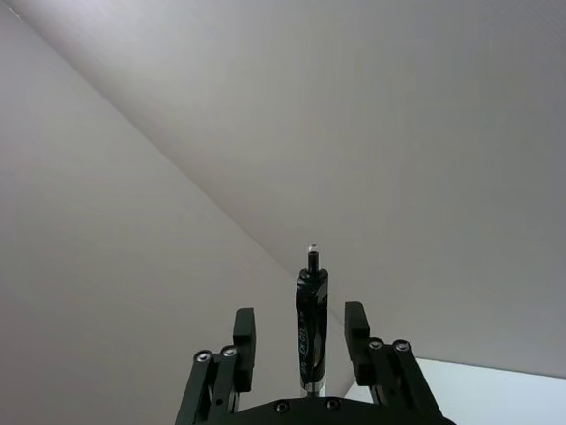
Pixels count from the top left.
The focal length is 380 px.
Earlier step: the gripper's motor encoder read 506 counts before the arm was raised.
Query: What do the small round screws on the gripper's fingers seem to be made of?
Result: metal
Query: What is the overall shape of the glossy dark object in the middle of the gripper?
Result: long and slender
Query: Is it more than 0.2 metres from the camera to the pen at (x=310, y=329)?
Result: no
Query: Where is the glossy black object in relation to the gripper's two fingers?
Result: between them
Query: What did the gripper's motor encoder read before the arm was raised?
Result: 506 counts
